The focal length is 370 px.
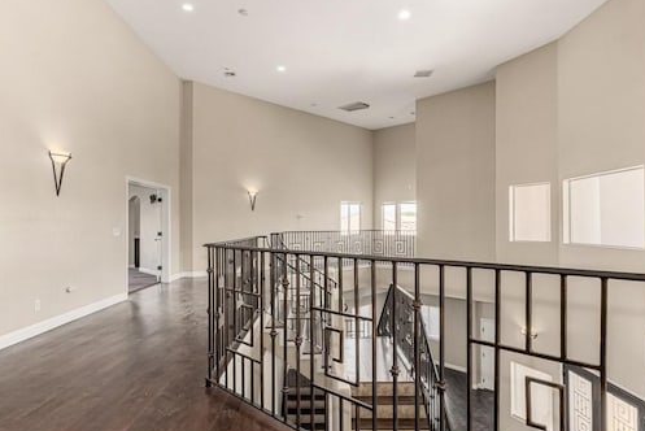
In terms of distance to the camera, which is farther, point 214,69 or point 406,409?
point 214,69

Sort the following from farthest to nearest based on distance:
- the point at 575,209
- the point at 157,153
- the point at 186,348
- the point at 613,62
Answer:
the point at 157,153 → the point at 575,209 → the point at 613,62 → the point at 186,348

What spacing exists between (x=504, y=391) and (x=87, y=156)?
8075mm

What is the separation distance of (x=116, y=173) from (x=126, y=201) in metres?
0.51

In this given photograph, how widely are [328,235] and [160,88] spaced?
640 centimetres

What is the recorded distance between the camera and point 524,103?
6.86m

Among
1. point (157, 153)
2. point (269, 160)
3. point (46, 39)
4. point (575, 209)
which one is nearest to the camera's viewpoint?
point (46, 39)

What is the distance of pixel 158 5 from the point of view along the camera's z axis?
5.39m

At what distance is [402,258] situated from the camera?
179 cm

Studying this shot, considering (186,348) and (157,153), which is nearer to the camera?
(186,348)

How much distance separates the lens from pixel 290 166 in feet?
34.7

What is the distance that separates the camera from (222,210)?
8695 mm

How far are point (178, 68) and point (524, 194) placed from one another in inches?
285

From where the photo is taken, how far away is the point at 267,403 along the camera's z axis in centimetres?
527

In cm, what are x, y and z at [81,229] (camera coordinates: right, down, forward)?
(-331, 19, 493)

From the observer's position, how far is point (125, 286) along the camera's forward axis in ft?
19.5

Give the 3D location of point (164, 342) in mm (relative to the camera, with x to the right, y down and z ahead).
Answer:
(-1700, 1357, 3850)

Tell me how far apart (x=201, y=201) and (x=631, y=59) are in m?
7.63

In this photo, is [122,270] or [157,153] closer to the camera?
[122,270]

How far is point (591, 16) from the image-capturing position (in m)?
5.60

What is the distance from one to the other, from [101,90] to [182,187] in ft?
9.90

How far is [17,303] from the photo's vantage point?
3802 mm

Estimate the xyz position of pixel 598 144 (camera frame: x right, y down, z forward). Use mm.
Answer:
(3885, -987, 5394)
